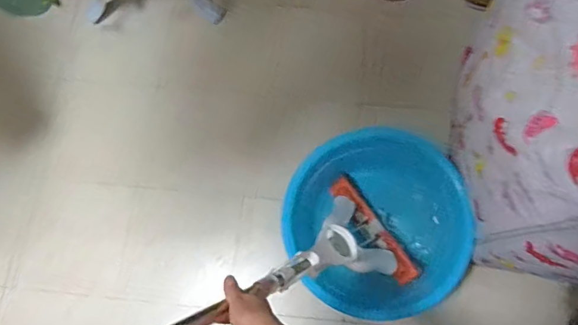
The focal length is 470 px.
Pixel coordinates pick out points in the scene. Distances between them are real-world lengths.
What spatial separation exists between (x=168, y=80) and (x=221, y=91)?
0.148 meters

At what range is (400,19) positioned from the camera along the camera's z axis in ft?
4.164

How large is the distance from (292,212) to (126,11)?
0.764m

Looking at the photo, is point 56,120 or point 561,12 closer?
point 561,12

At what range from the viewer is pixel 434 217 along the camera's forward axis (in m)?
1.109

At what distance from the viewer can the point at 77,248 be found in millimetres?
1238

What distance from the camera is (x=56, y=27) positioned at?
134.2 cm

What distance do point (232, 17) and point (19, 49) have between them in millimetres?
579

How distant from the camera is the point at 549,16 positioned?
2.099 ft

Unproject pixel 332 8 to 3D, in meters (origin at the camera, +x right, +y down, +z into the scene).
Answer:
(0.123, -0.431, 1.296)

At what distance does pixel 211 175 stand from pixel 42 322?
1.767 ft

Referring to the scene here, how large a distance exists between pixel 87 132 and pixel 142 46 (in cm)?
28.2

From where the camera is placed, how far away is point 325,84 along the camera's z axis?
49.71 inches

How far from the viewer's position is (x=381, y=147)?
1.186 metres

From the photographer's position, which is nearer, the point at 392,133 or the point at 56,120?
the point at 392,133

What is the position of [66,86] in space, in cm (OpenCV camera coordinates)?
(-61.1, -21.2, 133.4)

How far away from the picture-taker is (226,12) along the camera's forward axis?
4.441 ft

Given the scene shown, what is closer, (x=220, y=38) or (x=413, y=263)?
(x=413, y=263)

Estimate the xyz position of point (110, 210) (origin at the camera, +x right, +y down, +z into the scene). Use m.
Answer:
(-0.460, 0.124, 1.249)

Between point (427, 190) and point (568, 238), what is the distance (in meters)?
0.511

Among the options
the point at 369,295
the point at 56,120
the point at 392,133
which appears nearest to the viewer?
the point at 369,295

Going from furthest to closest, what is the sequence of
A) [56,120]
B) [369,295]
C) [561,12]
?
[56,120], [369,295], [561,12]

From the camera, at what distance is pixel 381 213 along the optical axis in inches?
46.55
